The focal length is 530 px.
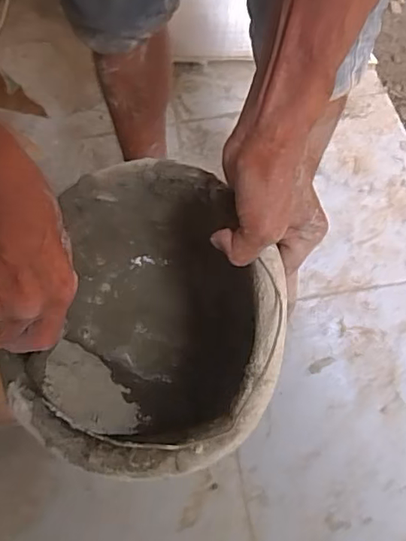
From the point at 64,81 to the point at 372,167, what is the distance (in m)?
0.66

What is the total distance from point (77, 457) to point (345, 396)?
451 millimetres

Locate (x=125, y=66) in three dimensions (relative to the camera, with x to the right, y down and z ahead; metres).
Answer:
(-0.092, -0.241, 0.613)

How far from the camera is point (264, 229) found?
358 mm

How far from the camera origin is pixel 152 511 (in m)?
0.67

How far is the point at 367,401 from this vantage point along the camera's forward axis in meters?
0.73

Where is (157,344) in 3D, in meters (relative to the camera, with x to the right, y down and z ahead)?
(-0.046, 0.074, 0.524)

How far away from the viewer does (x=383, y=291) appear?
31.91 inches

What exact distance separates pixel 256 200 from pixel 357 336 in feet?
1.57

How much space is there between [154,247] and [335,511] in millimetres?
406

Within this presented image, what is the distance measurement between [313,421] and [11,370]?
437mm

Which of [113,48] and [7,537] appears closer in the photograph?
[113,48]

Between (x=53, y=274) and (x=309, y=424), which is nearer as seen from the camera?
(x=53, y=274)

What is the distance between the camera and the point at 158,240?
0.54 m

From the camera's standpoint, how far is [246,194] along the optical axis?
0.36 m

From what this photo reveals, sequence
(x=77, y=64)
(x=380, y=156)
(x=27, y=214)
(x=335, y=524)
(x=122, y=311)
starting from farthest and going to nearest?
(x=77, y=64), (x=380, y=156), (x=335, y=524), (x=122, y=311), (x=27, y=214)

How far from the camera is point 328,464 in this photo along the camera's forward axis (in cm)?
69.2

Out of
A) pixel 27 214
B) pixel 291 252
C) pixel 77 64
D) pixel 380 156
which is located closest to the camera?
pixel 27 214

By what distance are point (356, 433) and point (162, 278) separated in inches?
14.05

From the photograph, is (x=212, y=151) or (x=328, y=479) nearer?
(x=328, y=479)

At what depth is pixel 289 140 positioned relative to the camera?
34.9cm

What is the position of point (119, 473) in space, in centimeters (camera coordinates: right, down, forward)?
(-5.9, 14.4, 37.3)

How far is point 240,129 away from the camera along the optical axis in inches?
14.43
